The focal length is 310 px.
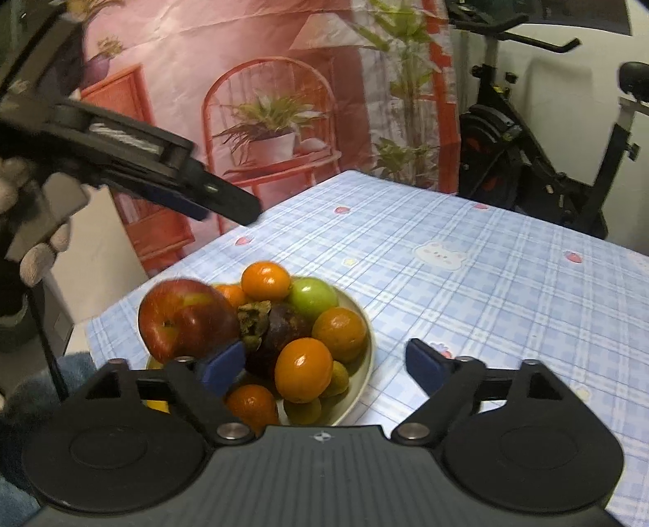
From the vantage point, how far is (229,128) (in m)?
0.795

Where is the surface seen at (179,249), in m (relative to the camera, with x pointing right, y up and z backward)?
(-0.460, 0.044, -0.898)

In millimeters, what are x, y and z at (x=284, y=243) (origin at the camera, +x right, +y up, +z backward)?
(-55, 27, -414)

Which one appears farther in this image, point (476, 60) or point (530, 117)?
point (476, 60)

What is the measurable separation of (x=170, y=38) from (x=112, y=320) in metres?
0.751

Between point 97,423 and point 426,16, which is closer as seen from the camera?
point 97,423

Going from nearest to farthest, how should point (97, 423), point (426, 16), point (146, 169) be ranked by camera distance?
point (97, 423), point (146, 169), point (426, 16)

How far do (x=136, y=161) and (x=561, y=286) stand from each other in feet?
1.230

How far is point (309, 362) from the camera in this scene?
0.566 ft

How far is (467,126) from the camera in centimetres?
107.1

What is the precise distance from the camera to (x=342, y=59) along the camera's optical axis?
31.24 inches

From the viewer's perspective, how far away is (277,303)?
226 mm

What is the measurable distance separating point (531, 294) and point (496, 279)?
4.3 cm

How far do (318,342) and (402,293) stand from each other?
0.140m

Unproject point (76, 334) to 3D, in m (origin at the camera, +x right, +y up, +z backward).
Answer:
(-1.173, -0.331, -1.074)

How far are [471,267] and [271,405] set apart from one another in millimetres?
254

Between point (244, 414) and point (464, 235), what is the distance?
33.5cm

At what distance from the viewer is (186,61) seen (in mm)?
644

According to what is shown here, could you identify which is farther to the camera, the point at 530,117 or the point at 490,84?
the point at 530,117

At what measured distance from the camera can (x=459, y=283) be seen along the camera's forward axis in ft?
0.973

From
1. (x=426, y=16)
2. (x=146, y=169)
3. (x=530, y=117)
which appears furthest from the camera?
(x=530, y=117)

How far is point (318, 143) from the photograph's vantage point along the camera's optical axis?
0.914 metres

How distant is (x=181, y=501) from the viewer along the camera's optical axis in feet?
0.110
